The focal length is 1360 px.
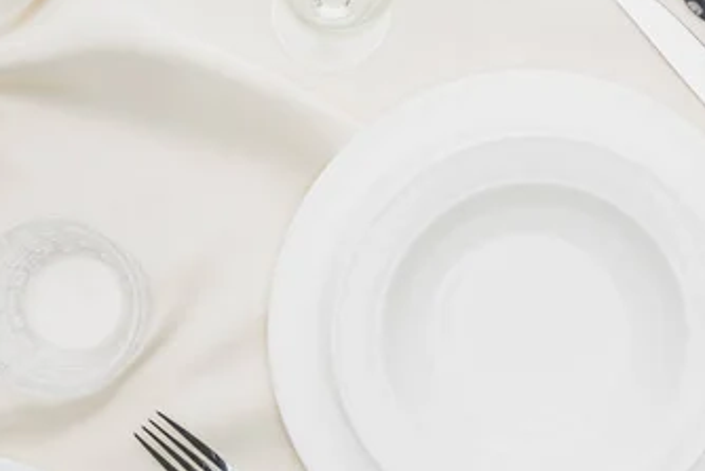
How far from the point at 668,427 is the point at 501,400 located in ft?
0.33

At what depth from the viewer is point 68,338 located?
858mm

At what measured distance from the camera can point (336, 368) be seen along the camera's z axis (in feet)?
2.57

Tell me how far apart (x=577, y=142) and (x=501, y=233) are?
0.27 feet

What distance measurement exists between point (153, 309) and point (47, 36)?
0.60 ft

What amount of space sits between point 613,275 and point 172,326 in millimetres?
276

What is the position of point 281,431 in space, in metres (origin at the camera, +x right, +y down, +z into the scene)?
(-0.04, 0.12, 0.85)

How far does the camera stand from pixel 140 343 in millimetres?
852

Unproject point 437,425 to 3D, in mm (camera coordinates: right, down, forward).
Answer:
(52, 115, 829)

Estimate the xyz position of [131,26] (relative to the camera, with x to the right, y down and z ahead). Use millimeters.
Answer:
(-137, -130, 838)

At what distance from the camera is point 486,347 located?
839mm

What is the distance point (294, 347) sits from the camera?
829 millimetres

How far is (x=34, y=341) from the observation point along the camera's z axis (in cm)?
86

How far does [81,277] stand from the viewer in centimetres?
86

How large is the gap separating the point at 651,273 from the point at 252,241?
9.7 inches

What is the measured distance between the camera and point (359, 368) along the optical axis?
0.79m

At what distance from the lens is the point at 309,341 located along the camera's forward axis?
0.83 m

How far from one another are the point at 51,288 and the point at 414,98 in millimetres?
260
